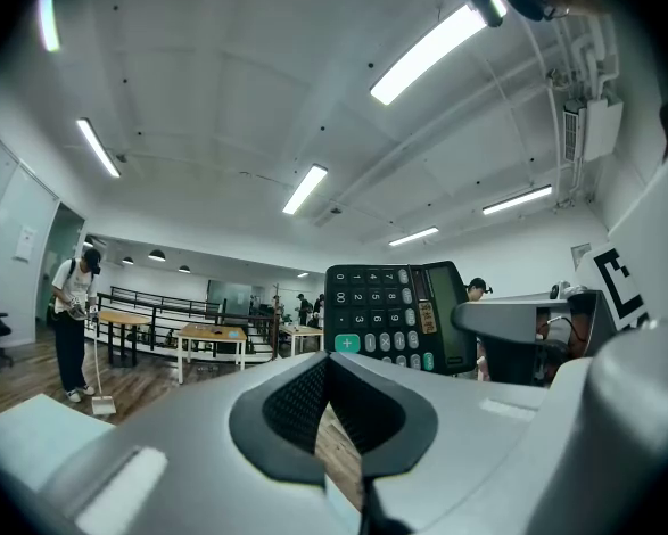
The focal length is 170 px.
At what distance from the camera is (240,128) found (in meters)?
1.855

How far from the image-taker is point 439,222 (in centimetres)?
361.5

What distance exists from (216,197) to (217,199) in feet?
0.202

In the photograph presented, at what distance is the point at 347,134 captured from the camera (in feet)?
6.749

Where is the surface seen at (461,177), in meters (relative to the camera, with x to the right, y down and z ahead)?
(2.162, -1.523, 2.343)

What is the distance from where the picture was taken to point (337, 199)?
333.6cm

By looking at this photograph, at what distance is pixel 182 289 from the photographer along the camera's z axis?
4.865m

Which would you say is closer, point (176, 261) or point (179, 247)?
point (179, 247)

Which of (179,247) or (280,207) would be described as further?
(280,207)

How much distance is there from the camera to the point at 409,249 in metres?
5.016

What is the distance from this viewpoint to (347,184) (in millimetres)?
3060

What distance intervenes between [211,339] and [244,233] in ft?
7.407

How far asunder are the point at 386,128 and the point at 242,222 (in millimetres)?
3171

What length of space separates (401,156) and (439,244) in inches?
115.75

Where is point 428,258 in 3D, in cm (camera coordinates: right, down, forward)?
(263.3, -23.9, 447.0)

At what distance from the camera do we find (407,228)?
4.096m

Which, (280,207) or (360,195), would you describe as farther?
(280,207)

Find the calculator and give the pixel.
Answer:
[402,317]
